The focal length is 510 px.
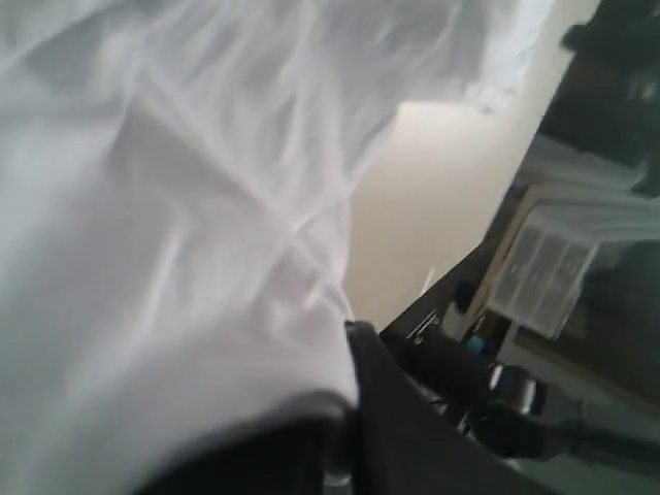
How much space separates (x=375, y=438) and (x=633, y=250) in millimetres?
2479

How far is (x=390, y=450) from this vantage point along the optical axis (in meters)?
0.068

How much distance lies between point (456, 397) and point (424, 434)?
1.391 ft

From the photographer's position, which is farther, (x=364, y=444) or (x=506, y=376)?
(x=506, y=376)

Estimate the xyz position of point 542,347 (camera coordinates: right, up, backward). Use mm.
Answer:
(945, -538, -2248)

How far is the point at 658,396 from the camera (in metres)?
2.131

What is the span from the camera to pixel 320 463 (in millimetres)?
66

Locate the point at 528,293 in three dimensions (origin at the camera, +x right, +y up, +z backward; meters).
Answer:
(0.797, -0.273, -2.028)

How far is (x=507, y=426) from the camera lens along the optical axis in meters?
0.463

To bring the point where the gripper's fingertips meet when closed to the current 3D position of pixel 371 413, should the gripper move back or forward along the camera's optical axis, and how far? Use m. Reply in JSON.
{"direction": "back", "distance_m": 0.042}

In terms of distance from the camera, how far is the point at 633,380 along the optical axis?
2155 millimetres

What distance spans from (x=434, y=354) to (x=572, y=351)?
2051mm

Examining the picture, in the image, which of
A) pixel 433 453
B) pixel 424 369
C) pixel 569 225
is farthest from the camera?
pixel 569 225

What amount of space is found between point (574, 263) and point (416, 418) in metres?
2.107

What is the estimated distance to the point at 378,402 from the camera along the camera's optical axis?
8.1 centimetres

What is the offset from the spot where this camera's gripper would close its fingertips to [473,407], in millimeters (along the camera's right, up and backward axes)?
(131, -135, -346)

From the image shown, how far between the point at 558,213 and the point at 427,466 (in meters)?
2.094

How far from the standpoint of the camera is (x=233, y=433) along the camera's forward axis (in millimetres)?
74

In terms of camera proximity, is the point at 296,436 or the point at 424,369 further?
the point at 424,369

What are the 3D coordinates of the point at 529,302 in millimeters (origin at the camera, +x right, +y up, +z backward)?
(802, -310, -2030)

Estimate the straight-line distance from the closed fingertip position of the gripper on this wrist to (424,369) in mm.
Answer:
369

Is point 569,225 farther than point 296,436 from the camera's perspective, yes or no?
Yes

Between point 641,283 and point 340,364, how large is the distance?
8.146 ft

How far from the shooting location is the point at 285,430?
7.4cm

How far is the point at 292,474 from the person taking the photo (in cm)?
6.2

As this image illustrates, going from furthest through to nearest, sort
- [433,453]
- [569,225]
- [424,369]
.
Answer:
[569,225], [424,369], [433,453]
